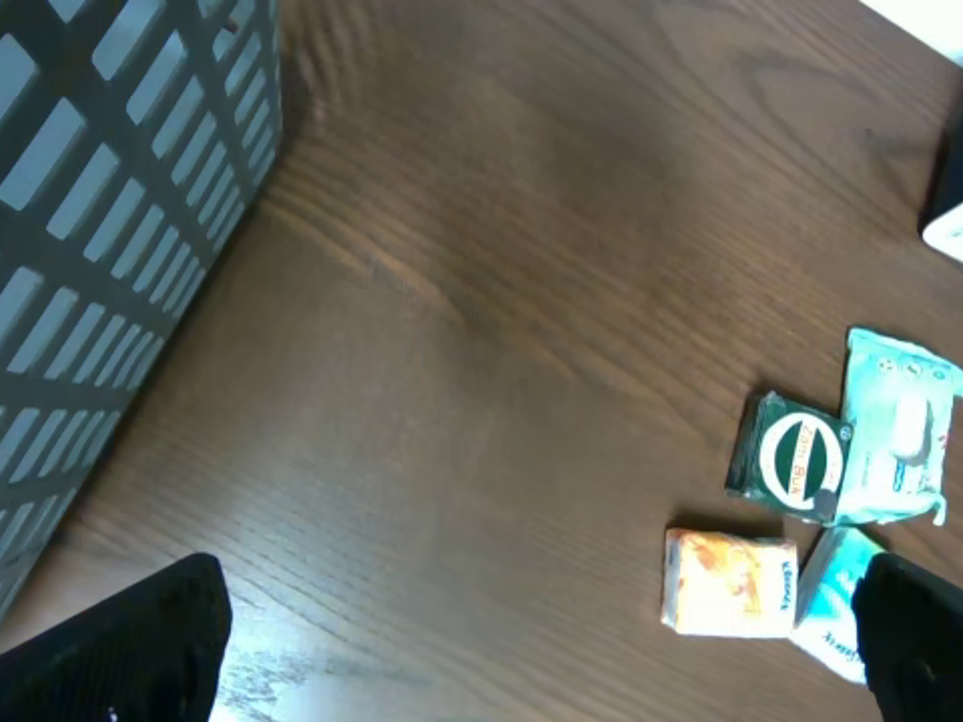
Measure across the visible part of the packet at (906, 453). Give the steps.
Real span ≈ 11.1 cm
Endpoints: (901, 517), (916, 345)
Apparent span = sqrt((916 - 901)^2 + (517 - 345)^2) = 173 px
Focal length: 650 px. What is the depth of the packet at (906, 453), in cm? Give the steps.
Distance from the camera = focal length * real span / apparent span = 650 * 11.1 / 173 = 41.7 cm
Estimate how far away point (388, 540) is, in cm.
34.6
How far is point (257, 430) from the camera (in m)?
0.338
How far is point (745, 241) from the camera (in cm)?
42.1
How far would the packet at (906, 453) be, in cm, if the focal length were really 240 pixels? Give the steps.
Distance from the camera = focal length * real span / apparent span = 240 * 11.1 / 173 = 15.4 cm
